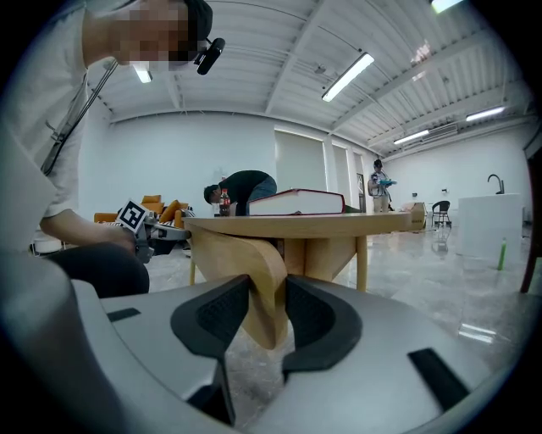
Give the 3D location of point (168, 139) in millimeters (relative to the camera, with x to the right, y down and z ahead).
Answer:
(-2097, -1529, 2025)

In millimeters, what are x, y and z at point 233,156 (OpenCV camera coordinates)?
(-725, -1148, 2417)

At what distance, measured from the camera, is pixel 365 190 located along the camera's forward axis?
384.7 centimetres

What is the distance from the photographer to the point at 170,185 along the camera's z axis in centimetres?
205.8

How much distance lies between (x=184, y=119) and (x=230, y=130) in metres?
1.105

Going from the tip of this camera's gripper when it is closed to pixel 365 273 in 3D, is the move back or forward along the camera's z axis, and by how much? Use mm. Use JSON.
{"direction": "forward", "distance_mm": 229}

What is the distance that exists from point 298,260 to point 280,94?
3211 mm

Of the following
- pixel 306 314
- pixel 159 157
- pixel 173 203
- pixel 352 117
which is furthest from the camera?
pixel 352 117

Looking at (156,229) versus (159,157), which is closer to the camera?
(156,229)

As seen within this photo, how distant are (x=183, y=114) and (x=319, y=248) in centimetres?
355.9

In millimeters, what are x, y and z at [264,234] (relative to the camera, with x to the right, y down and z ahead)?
(-4, 17, 98)

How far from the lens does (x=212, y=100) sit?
211.6cm

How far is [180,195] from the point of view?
2.115 m

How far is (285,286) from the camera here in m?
0.081

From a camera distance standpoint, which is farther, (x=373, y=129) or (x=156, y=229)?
(x=373, y=129)

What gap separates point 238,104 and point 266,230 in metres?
3.377

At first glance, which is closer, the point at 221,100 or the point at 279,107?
the point at 221,100

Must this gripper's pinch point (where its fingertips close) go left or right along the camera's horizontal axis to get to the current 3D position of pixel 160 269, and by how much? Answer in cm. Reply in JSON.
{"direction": "left", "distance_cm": 95.4}

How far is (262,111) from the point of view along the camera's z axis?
97.52 inches

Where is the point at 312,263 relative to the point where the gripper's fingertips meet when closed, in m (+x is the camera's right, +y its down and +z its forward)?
(0.059, 0.008, 0.039)

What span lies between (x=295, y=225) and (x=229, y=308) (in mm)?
72

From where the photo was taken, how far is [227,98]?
214.6 cm

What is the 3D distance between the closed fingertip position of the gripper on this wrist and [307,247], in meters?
0.071

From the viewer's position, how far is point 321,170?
3.258 meters

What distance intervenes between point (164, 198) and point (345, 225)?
2.822m

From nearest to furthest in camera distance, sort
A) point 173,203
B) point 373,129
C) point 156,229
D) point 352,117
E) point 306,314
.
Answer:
1. point 306,314
2. point 156,229
3. point 173,203
4. point 352,117
5. point 373,129

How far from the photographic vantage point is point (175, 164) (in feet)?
6.843
